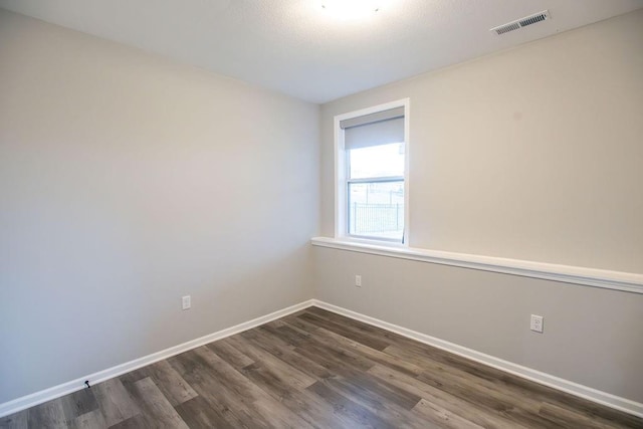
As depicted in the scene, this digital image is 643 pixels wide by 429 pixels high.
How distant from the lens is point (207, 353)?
108 inches

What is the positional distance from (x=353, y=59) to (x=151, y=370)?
2.99m

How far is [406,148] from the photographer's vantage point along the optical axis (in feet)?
10.2

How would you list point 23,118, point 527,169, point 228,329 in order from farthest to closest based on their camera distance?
point 228,329, point 527,169, point 23,118

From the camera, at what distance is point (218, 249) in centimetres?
301

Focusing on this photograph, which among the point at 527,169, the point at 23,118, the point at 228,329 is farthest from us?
the point at 228,329

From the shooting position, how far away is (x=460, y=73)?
2723 millimetres

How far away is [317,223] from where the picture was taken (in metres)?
3.99

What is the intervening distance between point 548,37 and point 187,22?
2.53m

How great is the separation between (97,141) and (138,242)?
0.80m

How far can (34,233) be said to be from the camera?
206cm

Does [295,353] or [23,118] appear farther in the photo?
[295,353]

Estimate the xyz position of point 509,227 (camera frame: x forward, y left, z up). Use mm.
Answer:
(2520, -1509, -105)

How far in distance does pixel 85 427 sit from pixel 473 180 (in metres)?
3.24

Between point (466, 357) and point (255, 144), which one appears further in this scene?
point (255, 144)

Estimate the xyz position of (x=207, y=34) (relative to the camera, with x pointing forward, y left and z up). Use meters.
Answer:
(2.22, 0.81, 1.27)

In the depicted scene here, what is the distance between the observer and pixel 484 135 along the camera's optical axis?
8.61 feet

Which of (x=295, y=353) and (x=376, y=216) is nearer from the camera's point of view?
(x=295, y=353)

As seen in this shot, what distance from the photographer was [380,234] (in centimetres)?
355

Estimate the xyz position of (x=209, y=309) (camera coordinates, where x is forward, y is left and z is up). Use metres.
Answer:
(2.96, 1.06, -0.90)

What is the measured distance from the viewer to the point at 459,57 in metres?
2.61

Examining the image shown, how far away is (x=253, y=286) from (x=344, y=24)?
2516mm

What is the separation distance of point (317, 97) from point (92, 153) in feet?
7.59
